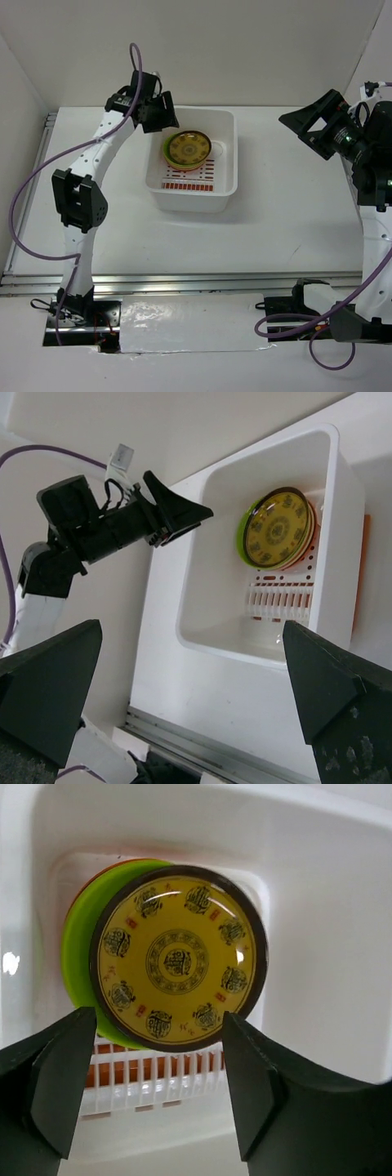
The distance from the fingertips to the lime green plate at (79, 967) is 12 cm.
The gap from the gripper tips to the brown-and-gold plate at (178, 961) is around 14 cm.
